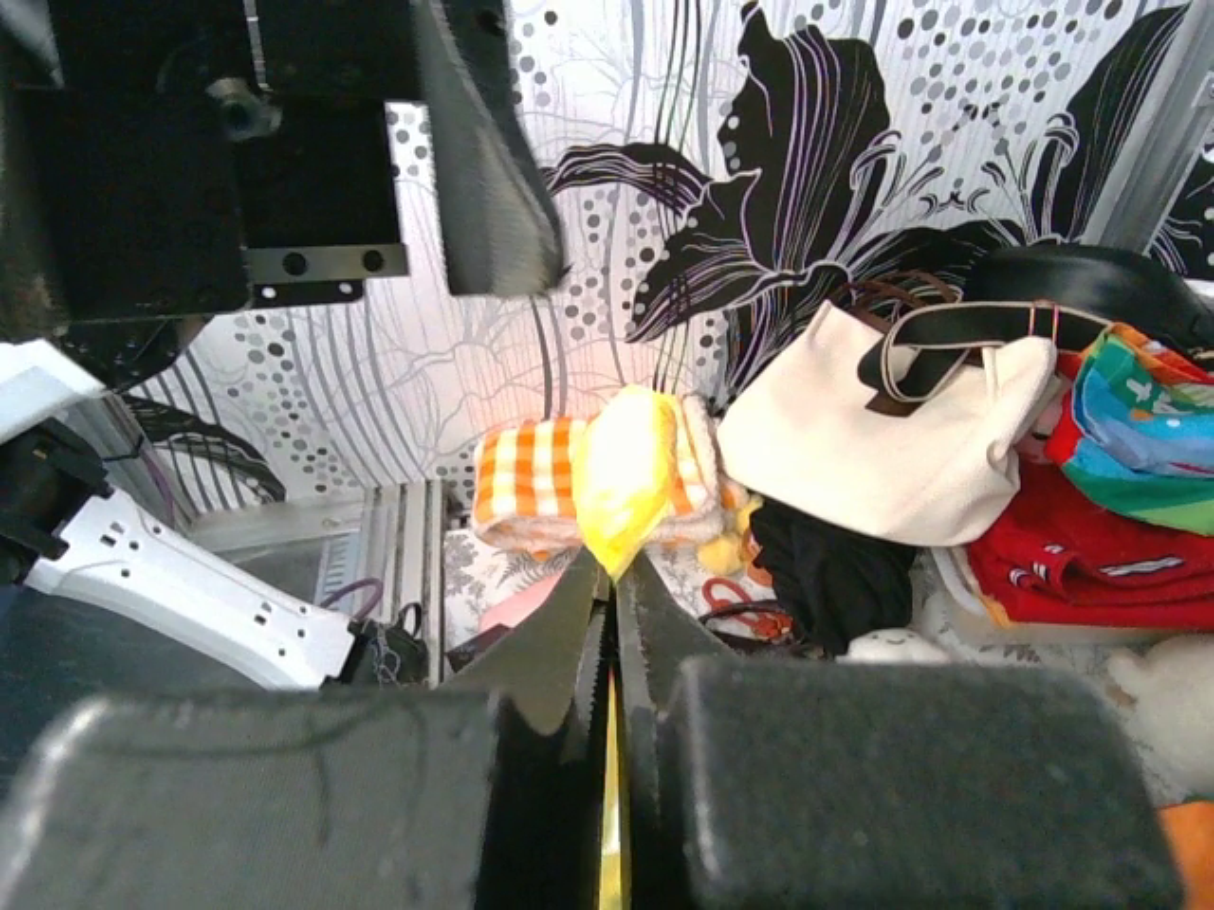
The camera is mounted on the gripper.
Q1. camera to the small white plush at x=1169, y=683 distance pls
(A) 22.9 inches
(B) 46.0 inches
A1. (A)

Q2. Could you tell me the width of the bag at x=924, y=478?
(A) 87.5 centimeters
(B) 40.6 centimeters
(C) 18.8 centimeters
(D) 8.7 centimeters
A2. (C)

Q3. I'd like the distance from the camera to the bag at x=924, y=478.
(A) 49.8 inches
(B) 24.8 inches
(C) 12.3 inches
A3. (B)

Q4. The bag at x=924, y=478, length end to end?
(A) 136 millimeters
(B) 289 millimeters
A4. (B)

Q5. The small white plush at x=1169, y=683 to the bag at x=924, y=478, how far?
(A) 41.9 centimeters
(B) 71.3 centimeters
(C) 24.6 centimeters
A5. (C)

